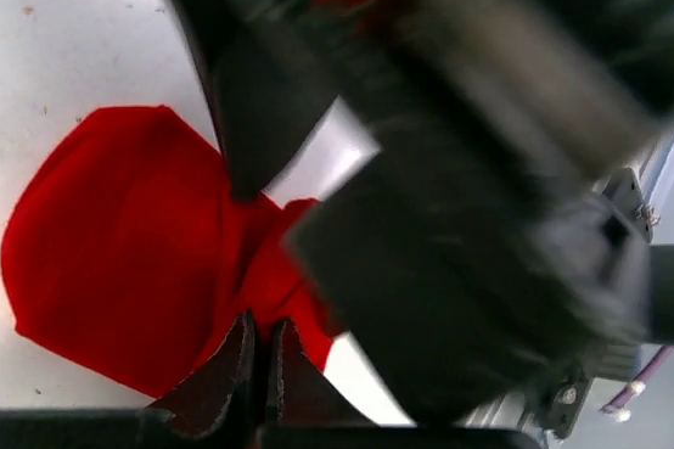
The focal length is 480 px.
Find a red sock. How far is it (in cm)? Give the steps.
Pixel: (114, 262)
Opposite edges: (27, 187), (332, 340)
Apparent size = √((332 - 27)² + (340 - 187)²) = 341 px
Physical size ≈ 10.1 cm
Distance = focal length · physical size / apparent size = 480 · 10.1 / 341 = 14.2 cm
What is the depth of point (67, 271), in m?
0.14
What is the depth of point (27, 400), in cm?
13.2
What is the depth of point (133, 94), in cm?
14.9
